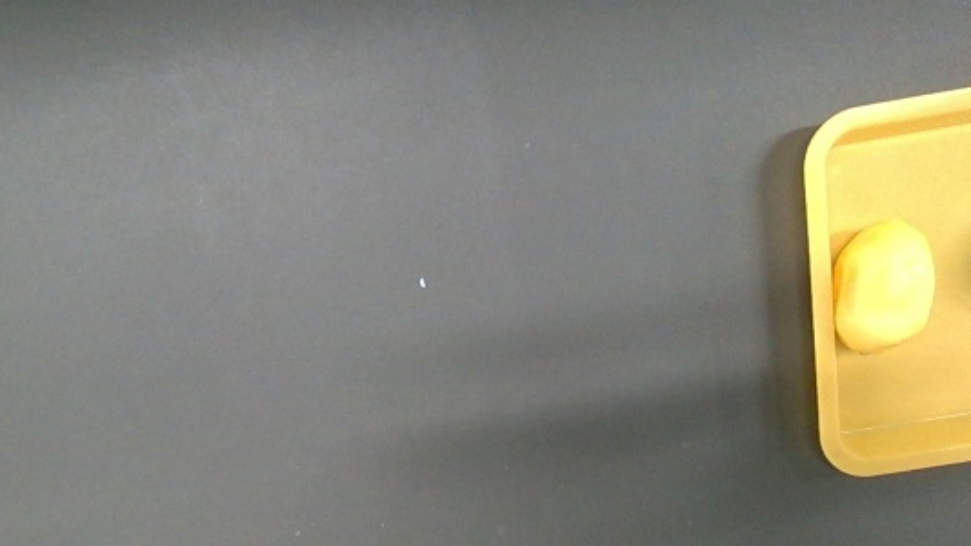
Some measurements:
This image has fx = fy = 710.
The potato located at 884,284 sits 47 cm from the camera.
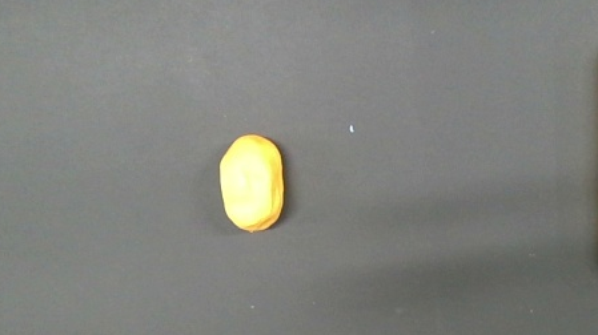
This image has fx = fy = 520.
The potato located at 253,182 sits 48 cm from the camera.
